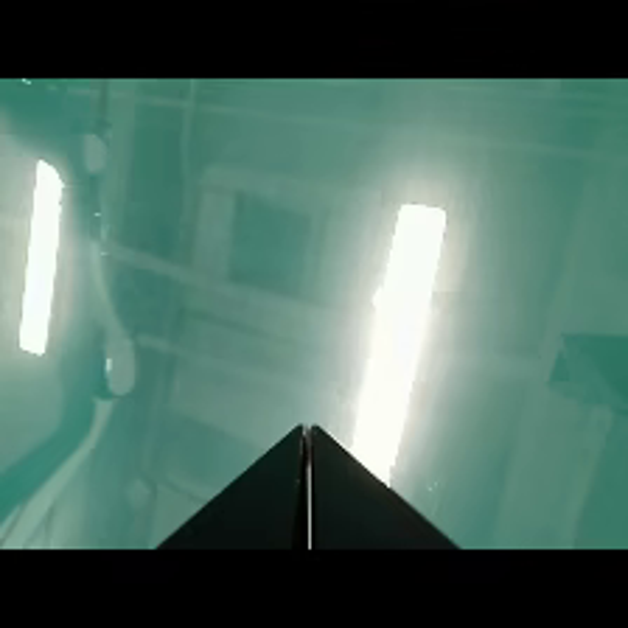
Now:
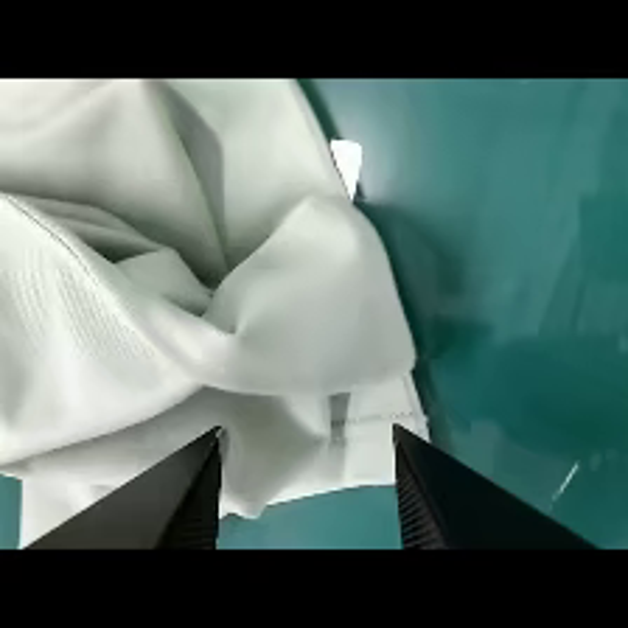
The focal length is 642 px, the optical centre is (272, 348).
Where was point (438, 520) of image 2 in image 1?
on the gripper
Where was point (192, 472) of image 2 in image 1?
on the gripper
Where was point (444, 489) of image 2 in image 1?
on the gripper
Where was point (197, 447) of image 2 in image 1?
on the gripper
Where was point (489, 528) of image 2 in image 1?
on the gripper
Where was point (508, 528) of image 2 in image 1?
on the gripper
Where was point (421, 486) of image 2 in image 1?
on the gripper
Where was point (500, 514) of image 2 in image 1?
on the gripper
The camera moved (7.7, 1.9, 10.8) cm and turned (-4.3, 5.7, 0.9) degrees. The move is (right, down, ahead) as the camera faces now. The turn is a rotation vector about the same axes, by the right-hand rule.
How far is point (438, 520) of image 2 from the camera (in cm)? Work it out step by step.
Same point in image 1: it moves with the camera, so can't triangulate
Depth ≈ 13.7 cm
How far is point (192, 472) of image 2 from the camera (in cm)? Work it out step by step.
Same point in image 1: it moves with the camera, so can't triangulate
Depth ≈ 13.4 cm
